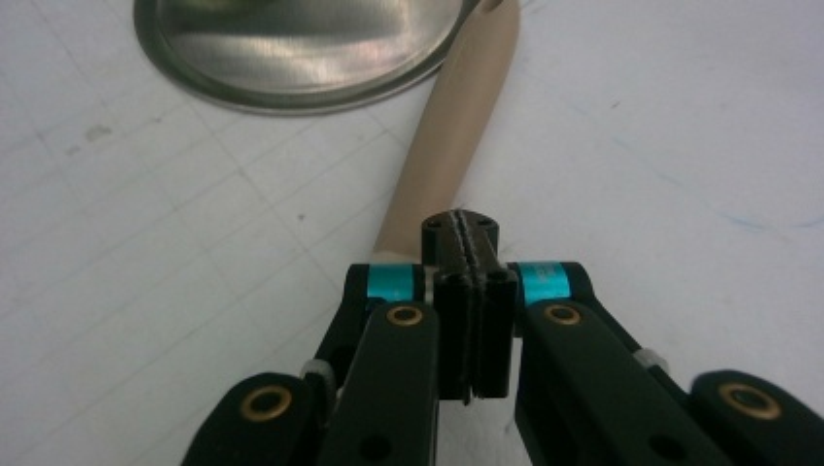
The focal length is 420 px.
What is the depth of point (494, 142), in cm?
14.6
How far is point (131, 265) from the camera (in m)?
0.126
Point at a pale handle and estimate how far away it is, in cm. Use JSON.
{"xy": [479, 57], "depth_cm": 13.8}
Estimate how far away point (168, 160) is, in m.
0.143
